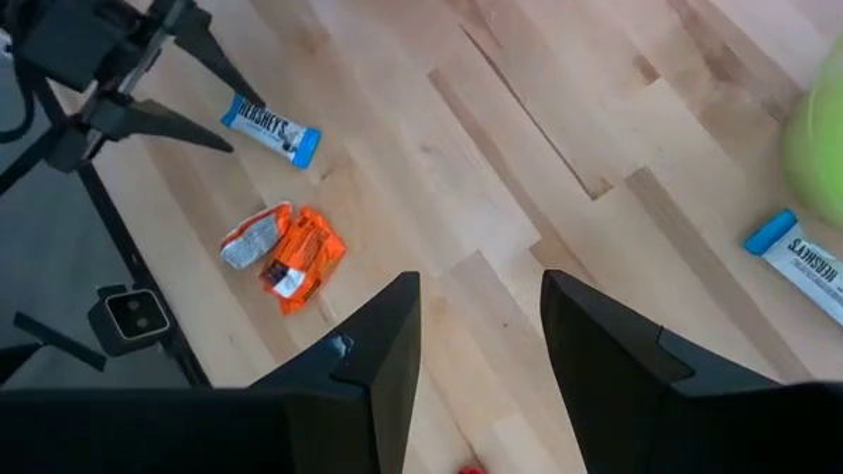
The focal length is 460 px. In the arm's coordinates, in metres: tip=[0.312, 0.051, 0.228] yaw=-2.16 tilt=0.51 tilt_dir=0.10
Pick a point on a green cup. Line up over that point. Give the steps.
Green cup: at (839, 186)
Going straight down, the gripper lands at: (573, 252)
Error right in the picture ≈ 0.128 m
Error up in the picture ≈ 0.036 m
Picture right, in the arm's axes = (cos(yaw), sin(yaw)) = (cos(-2.16), sin(-2.16)) = (-0.556, -0.831)
Picture up, in the arm's axes = (-sin(yaw), cos(yaw)) = (0.831, -0.556)
Move = error right × picture right + error up × picture up = 0.128 × (-0.556, -0.831) + 0.036 × (0.831, -0.556) = (-0.041, -0.126) m
Target = tip + move = (0.312, 0.051) + (-0.041, -0.126) = (0.271, -0.075) m
Distance to move = √((-0.041)² + (-0.126)²) = 0.133 m
Lined up already (within 0.02 m)? 0.133 ≥ 0.02, so no
